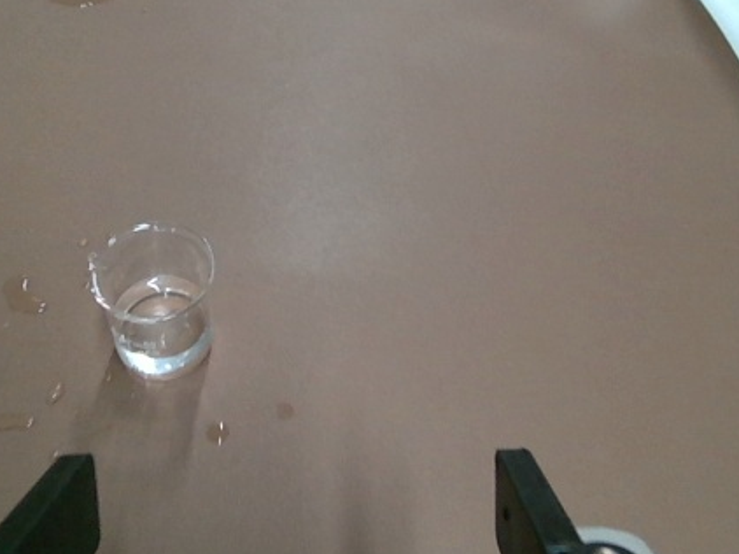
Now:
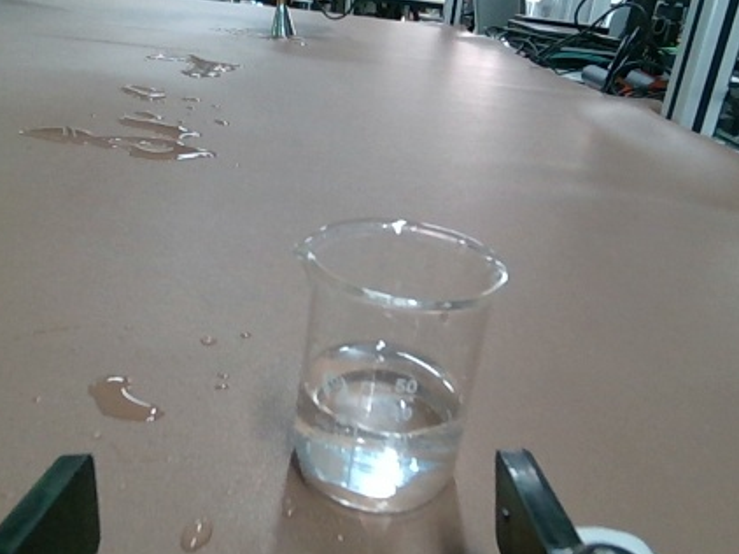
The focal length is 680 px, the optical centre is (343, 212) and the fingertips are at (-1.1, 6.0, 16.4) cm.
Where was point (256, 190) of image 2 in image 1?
[158, 49]
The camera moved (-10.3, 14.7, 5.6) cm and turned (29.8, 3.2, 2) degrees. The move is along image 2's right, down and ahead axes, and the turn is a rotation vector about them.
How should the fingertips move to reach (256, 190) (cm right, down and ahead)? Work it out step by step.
Same point in image 1: (158, 49)
Lens distortion: small
Without the rotation = (158, 49) rotated by (-29.8, -3.2, -2) degrees = (113, 419)
Disparity in y = 419 - 190 = 229 px
Pixels from centre = 419 - 212 = 207 px
Depth = (focal length × move down - pixels from centre × move ahead) / disparity = (680 × 14.7 - 207 × 5.6) / 229 = (9996 - 1159.2) / 229 = 8836.8 / 229 = 38.6 cm
Right of the camera = (x - centre x) × depth / focal length = (256 - 343) × 38.6 / 680 = -4.9 cm
Down from the camera = (y - centre y) × depth / focal length = (190 - 212) × 38.6 / 680 = -1.2 cm
From the fingertips = (right, down, depth) - fingertips = (-4.9, -1.2, 38.6) - (-1.1, 6.0, 16.4) = (-3.8, -7.2, 22.2) cm
Between the fingers? no
